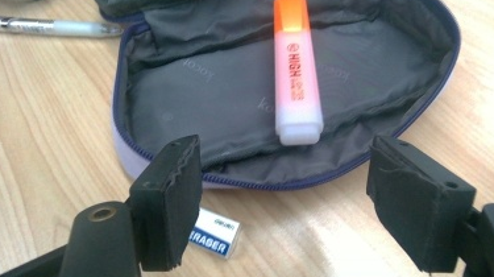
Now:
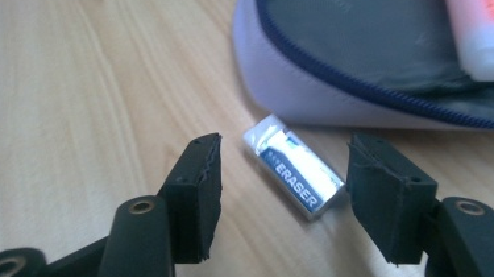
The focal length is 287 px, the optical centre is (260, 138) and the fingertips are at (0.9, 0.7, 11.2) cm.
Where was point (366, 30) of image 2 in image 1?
[222, 98]
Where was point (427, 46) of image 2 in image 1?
[266, 109]
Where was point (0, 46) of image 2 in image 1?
out of view
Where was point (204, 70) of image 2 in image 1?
[90, 141]
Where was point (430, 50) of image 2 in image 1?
[267, 113]
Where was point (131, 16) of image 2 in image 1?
[20, 89]
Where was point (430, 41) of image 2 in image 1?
[268, 104]
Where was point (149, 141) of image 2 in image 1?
[40, 214]
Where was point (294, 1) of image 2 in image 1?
[165, 74]
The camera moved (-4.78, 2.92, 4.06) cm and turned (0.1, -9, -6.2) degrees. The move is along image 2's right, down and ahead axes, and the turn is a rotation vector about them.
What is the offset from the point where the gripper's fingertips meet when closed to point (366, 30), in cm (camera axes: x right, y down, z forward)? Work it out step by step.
Match in image 1: (222, 98)
Lens distortion: small
Without the rotation = (222, 98) rotated by (-0.1, 9, 6.2) degrees = (272, 97)
Disparity in x = 272 - 366 = -94 px
Pixels from centre = 272 - 260 = 12 px
Depth = (focal length · move right - pixels from centre · move ahead) / disparity = (287 · (-4.78) - 12 · 4.06) / (-94) = (-1371.86 - 48.72) / (-94) = -1420.58 / (-94) = 15.1 cm
Right of the camera = (x - centre x) · depth / focal length = (366 - 260) · 15.1 / 287 = 5.6 cm
Down from the camera = (y - centre y) · depth / focal length = (30 - 138) · 15.1 / 287 = -5.7 cm
From the fingertips = (right, down, depth) - fingertips = (5.6, -5.7, 15.1) - (0.9, 0.7, 11.2) = (4.7, -6.4, 3.9) cm
Between the fingers? no
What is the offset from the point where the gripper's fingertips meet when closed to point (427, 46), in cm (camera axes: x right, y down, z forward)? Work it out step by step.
Match in image 1: (266, 109)
Lens distortion: small
Without the rotation = (266, 109) rotated by (-0.1, 9, 6.2) degrees = (315, 112)
Disparity in x = 315 - 427 = -112 px
Pixels from centre = 315 - 260 = 55 px
Depth = (focal length · move right - pixels from centre · move ahead) / disparity = (287 · (-4.78) - 55 · 4.06) / (-112) = (-1371.86 - 223.3) / (-112) = -1595.16 / (-112) = 14.2 cm
Right of the camera = (x - centre x) · depth / focal length = (427 - 260) · 14.2 / 287 = 8.3 cm
Down from the camera = (y - centre y) · depth / focal length = (46 - 138) · 14.2 / 287 = -4.6 cm
From the fingertips = (right, down, depth) - fingertips = (8.3, -4.6, 14.2) - (0.9, 0.7, 11.2) = (7.4, -5.3, 3.0) cm
Between the fingers? no
